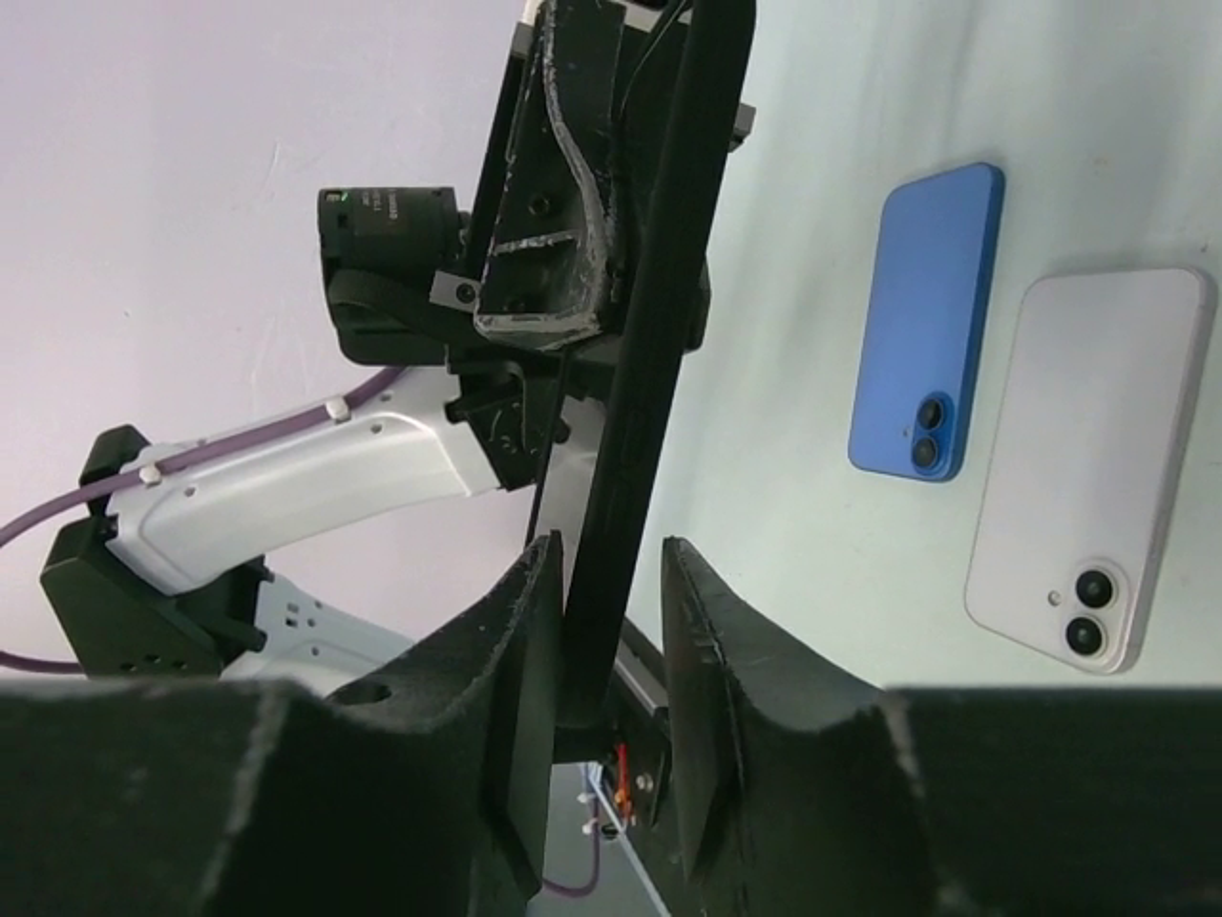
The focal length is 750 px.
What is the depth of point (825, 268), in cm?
44.0
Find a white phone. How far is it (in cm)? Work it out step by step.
Position in the image: (1110, 344)
Endpoints: (1045, 652), (1125, 273)
Size in pixels = sqrt((1125 - 1045)**2 + (652 - 273)**2) = 387 px
True size ~ 14.6 cm
Distance from the camera = focal length * true size / size in pixels = 750 * 14.6 / 387 = 28.3 cm
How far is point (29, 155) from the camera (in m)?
0.66
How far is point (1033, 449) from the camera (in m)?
0.30
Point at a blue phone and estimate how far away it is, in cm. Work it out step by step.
Position in the image: (940, 218)
Endpoints: (903, 475), (947, 173)
Size in pixels = sqrt((947 - 903)**2 + (475 - 173)**2) = 305 px
True size ~ 14.5 cm
Distance from the camera = focal length * true size / size in pixels = 750 * 14.5 / 305 = 35.7 cm
